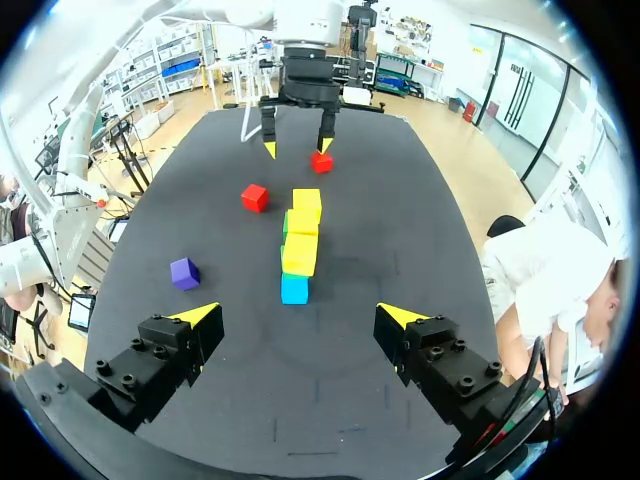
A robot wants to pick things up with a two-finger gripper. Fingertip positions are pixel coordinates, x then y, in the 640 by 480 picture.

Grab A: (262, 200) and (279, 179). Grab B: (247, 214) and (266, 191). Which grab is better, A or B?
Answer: B

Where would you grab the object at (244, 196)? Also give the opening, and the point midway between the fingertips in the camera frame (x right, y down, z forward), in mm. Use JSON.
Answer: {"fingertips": [[239, 196], [273, 208]], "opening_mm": 68, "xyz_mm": [-83, -50, 336]}

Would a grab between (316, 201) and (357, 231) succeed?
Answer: No

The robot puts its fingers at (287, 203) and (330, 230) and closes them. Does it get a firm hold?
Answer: Yes

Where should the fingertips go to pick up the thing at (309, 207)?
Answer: [[279, 238], [326, 240]]

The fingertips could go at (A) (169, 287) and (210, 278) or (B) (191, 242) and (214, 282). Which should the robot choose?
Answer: A

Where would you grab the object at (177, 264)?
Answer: [[186, 255], [192, 300]]

